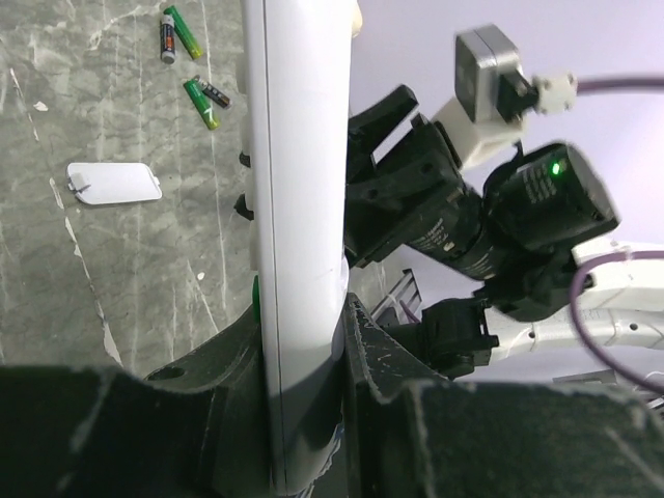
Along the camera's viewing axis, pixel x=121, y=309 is 23.9 centimeters out.
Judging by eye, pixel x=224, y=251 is 33.5 centimeters from the camera.
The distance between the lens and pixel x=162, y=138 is 30.4 centimeters.
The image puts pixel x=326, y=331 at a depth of 9.2 centimeters.
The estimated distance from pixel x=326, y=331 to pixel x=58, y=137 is 22.5 centimeters.
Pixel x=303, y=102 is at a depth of 6.8 centimeters.
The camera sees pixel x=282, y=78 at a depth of 6.6 centimeters.
